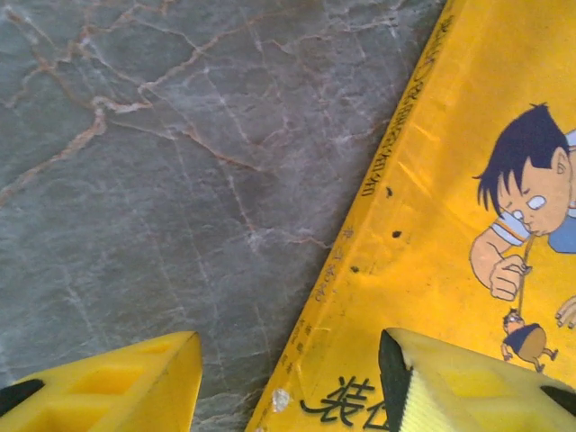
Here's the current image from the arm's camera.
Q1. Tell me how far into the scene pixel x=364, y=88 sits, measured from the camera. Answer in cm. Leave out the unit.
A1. 10.7

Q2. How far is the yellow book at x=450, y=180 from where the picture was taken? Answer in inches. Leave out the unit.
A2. 4.0

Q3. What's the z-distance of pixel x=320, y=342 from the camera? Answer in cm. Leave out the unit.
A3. 9.7

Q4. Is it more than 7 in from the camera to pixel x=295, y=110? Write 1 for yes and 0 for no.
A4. 0

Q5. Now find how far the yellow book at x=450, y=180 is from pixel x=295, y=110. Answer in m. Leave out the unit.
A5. 0.049

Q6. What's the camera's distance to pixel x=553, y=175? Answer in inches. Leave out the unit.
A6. 4.3

